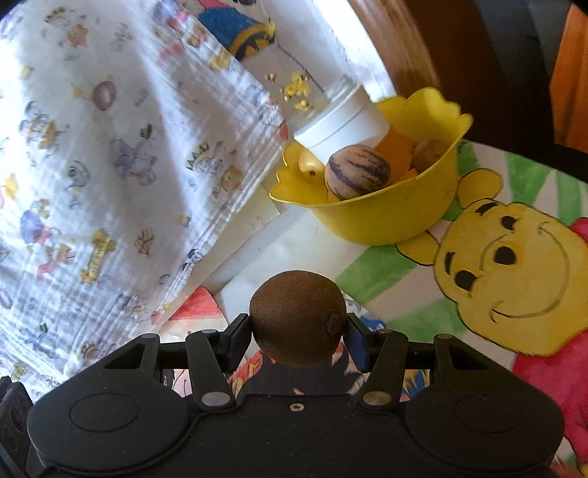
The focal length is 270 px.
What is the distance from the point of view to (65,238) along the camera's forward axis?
0.733ft

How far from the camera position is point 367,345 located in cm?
9.4

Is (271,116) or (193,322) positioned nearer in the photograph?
(271,116)

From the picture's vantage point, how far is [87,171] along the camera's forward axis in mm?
215

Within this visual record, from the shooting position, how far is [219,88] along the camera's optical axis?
0.865 feet

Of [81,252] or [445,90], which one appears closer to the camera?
[81,252]

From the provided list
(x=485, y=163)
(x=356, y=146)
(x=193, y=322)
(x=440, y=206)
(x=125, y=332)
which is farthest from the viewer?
(x=193, y=322)

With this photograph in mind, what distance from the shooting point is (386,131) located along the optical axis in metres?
0.218

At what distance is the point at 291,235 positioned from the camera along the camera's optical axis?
0.385 metres

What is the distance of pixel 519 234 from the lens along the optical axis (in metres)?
0.195

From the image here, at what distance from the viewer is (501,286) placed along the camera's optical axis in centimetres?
18.3

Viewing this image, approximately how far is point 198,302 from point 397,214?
0.972 ft

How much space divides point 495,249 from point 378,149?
0.143 m

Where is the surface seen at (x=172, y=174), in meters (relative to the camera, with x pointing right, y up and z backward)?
(-0.143, 0.090, -0.284)

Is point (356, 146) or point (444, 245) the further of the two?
point (444, 245)

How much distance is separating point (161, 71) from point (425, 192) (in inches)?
11.55

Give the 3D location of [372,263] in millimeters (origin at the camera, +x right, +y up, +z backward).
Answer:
(78, -10, -278)

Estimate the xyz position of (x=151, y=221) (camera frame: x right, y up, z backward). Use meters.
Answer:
(-0.173, 0.037, -0.294)

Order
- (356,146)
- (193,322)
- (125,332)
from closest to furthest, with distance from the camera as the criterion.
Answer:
(356,146) → (125,332) → (193,322)

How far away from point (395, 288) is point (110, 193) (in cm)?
30.7

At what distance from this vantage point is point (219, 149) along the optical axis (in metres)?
0.289

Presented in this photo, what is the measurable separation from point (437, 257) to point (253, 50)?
1.025 feet

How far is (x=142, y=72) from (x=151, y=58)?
19 mm
